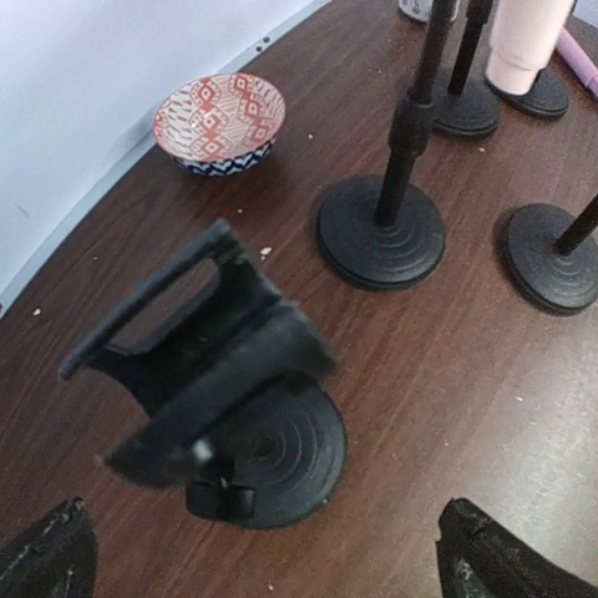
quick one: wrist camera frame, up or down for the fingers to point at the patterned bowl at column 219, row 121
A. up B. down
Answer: A.
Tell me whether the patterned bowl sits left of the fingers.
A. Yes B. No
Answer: A.
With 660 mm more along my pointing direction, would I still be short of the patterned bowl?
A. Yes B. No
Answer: B.
